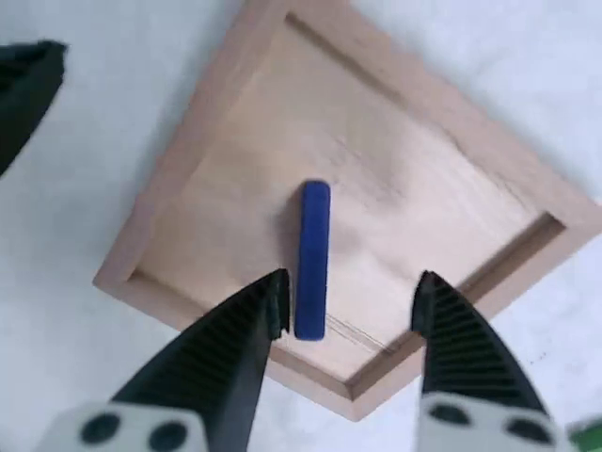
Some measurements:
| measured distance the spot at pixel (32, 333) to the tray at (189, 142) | 110 millimeters |
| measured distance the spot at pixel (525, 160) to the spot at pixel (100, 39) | 121 millimeters |
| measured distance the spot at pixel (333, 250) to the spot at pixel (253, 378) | 55 millimeters |
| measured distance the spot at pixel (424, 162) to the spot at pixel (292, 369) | 95 millimeters |
